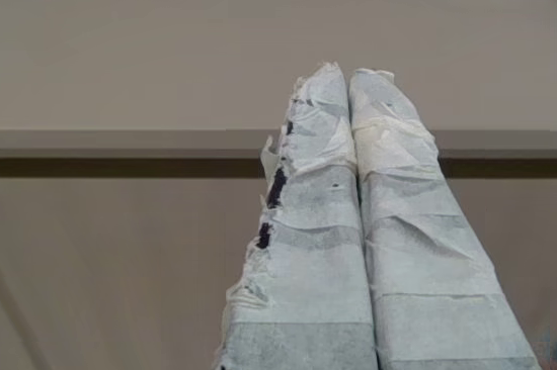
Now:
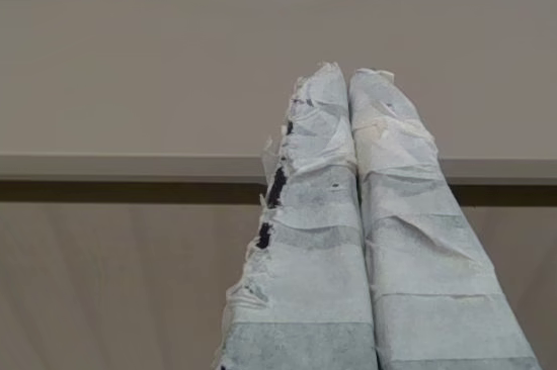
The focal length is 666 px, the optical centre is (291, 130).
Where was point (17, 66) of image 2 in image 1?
out of view
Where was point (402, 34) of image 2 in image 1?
[92, 17]
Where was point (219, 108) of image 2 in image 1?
out of view
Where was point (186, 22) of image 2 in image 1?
out of view
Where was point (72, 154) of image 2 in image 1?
out of view
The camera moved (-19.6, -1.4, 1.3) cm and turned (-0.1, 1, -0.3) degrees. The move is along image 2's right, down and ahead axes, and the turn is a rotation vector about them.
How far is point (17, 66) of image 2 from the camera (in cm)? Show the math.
Same point in image 1: out of view, so can't triangulate
Estimated depth ≈ 36.7 cm
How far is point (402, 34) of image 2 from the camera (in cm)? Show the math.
Same point in image 1: (92, 17)
Lens distortion: small
Corrected for the turn = (92, 17) rotated by (0.1, -1, 0.3) degrees = (80, 14)
Shift in x = 80 - 402 = -322 px
Pixels from centre = 80 - 291 = -211 px
Depth = (focal length × move right - pixels from centre × move ahead) / shift = (666 × (-19.6) - (-211) × 1.3) / (-322) = (-13053.6 - (-274.3)) / (-322) = -12779.3 / (-322) = 39.7 cm
